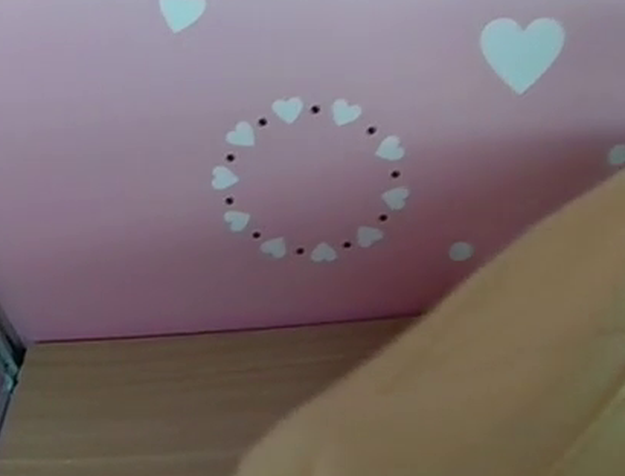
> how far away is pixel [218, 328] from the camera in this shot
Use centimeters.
It's roughly 65.6 centimeters from the lens.
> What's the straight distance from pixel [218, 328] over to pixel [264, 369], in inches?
Somewhere around 3.1 inches.
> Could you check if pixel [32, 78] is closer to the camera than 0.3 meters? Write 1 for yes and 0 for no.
0
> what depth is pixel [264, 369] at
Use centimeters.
About 60.4 centimeters from the camera.
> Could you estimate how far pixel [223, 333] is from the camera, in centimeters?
It's 64.9 centimeters away.
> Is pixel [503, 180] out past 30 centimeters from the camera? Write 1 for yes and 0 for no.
1
